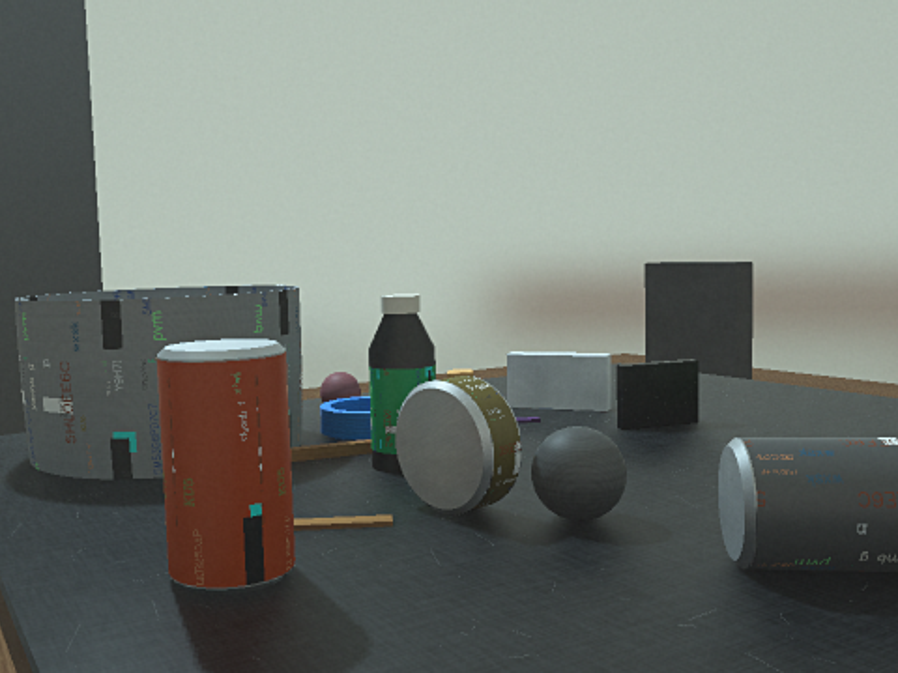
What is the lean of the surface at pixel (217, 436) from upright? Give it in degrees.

0

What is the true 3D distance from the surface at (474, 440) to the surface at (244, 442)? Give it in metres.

0.16

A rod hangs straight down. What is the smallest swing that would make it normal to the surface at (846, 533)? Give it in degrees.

80

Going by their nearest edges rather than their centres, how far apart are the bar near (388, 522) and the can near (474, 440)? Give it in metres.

0.03

